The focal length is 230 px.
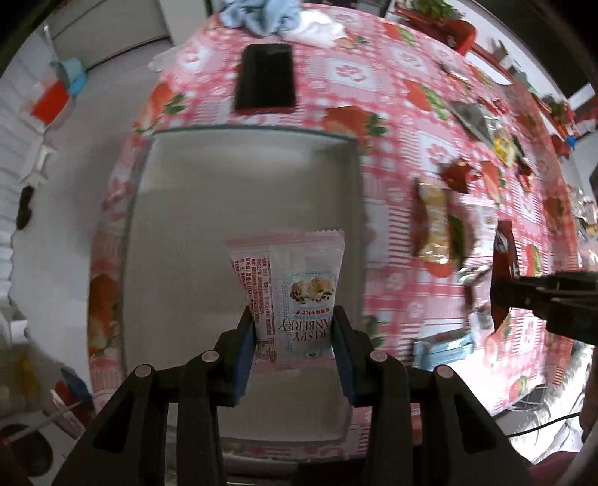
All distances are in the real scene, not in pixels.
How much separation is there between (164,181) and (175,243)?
0.236 feet

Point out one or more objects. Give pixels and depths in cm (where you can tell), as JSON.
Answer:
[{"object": "red wrapper", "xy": [457, 174], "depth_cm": 23.0}, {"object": "grey tray", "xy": [209, 209], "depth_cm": 21.4}, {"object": "pink cranberry snack packet", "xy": [294, 285], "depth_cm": 10.4}, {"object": "red packet", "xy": [504, 254]}, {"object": "blue packet", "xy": [440, 352], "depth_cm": 21.7}, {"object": "yellow packet", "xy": [434, 224], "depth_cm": 22.5}]

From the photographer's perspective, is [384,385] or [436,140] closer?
[384,385]

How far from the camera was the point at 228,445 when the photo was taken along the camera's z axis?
183 mm

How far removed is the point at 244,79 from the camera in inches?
9.46

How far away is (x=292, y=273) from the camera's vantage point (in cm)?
10.3

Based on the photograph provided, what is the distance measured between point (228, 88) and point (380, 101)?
0.213 meters

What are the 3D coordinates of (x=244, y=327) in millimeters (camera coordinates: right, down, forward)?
(-23, 33, 100)

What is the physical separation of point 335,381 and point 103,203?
0.296 metres

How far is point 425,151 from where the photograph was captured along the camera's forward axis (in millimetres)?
252

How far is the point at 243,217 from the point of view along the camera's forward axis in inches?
8.50

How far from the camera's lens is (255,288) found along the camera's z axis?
0.340ft

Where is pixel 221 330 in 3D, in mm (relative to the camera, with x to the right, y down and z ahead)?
(-68, 71, 200)

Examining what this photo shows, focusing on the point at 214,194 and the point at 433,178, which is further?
the point at 433,178

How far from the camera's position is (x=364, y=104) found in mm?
254

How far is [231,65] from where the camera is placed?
25.0cm

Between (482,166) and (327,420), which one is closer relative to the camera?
(327,420)

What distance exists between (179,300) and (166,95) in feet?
0.857
